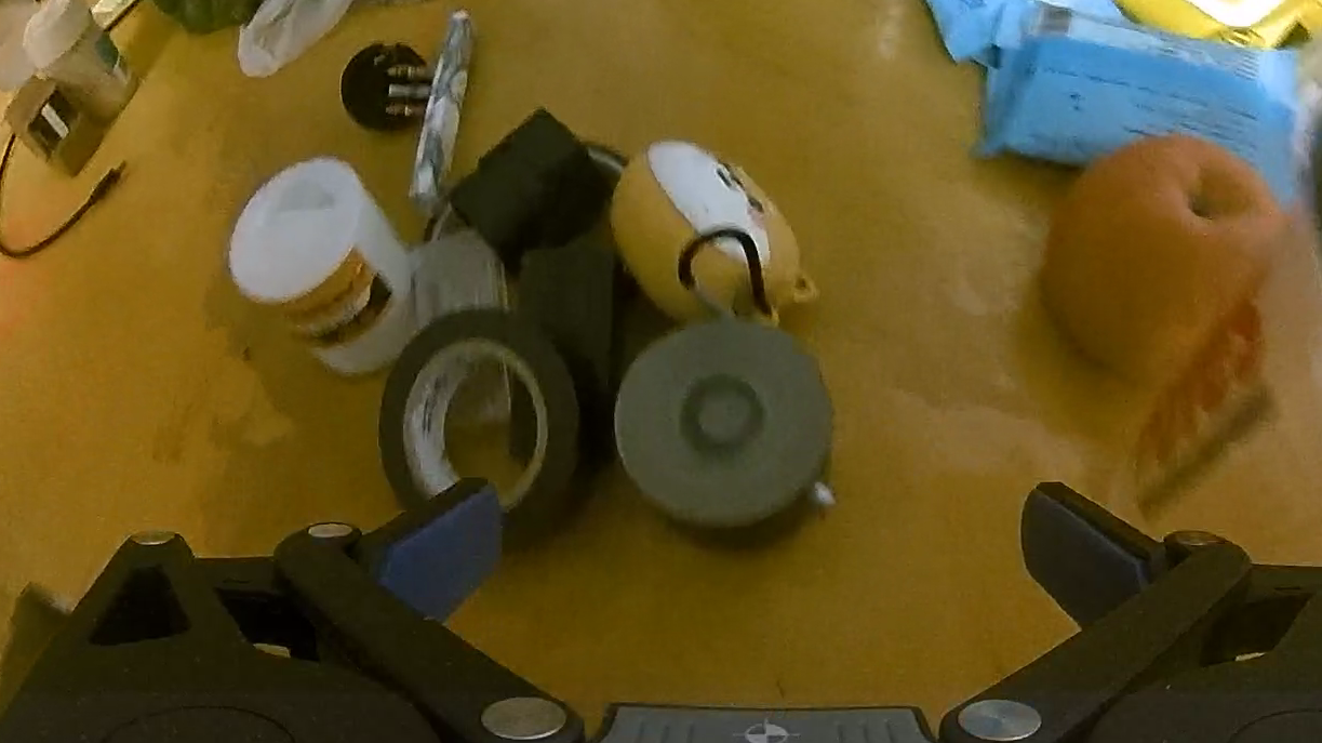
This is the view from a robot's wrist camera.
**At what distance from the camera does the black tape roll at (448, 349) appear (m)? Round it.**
0.23 m

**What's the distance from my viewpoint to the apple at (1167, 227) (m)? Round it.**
0.21 m

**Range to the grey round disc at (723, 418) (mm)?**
213 mm

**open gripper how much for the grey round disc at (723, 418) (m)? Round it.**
0.06 m

